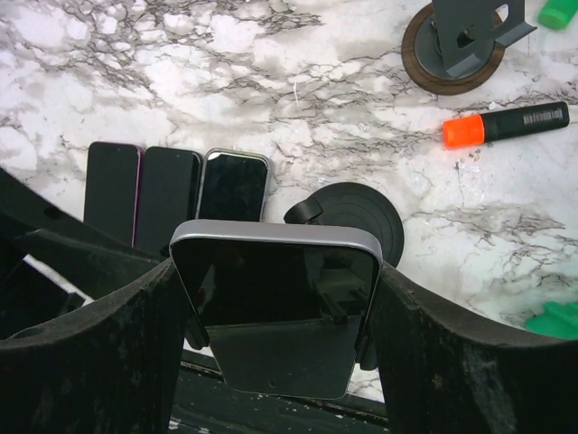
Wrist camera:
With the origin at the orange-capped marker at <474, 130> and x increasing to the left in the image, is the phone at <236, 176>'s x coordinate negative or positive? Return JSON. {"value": "positive"}
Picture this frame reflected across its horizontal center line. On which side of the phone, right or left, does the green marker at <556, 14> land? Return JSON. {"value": "right"}
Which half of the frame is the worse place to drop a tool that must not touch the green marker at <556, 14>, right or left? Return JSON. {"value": "right"}
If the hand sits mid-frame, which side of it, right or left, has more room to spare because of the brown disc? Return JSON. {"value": "left"}
